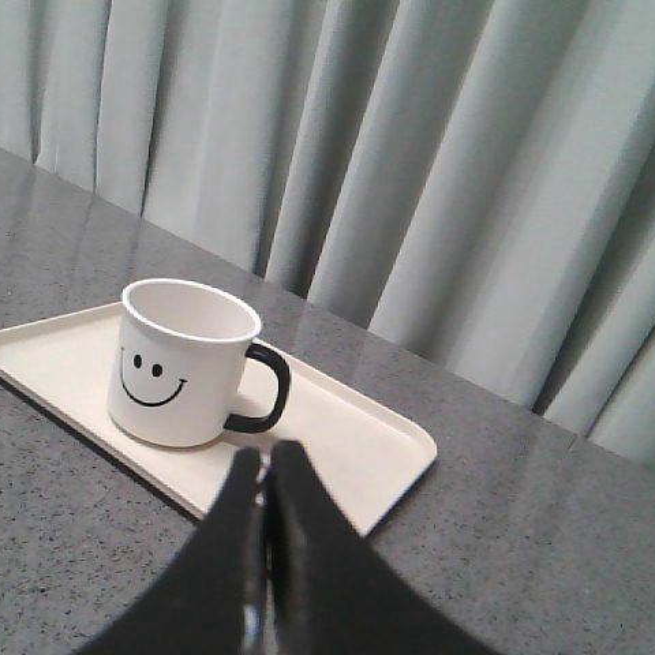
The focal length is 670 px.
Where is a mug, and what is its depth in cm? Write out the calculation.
Pixel: (193, 358)
Edge pixels: (115, 355), (289, 378)
Size in pixels = √((289 − 115)² + (378 − 355)²) = 176 px
Physical size ≈ 11.5 cm
Distance = focal length × physical size ÷ size in pixels = 670 × 11.5 ÷ 176 = 43.8 cm
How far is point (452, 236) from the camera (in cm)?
68.6
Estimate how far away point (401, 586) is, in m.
0.072
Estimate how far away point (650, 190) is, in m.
0.595
